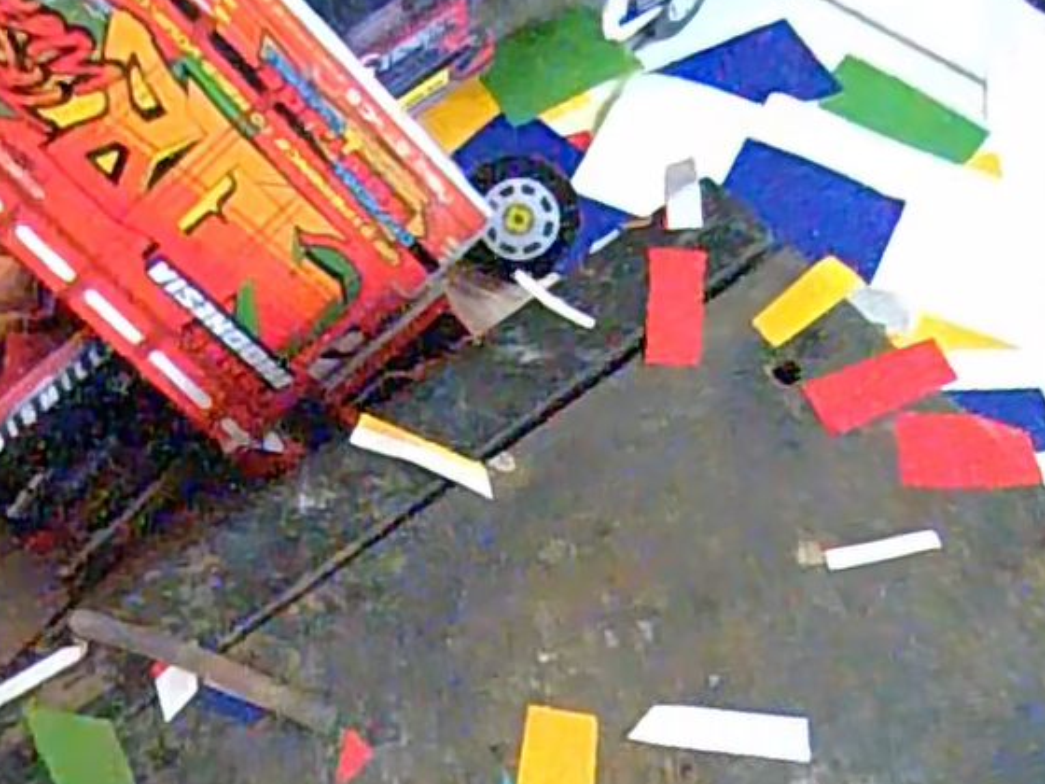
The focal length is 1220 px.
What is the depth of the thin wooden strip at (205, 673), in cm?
32.9
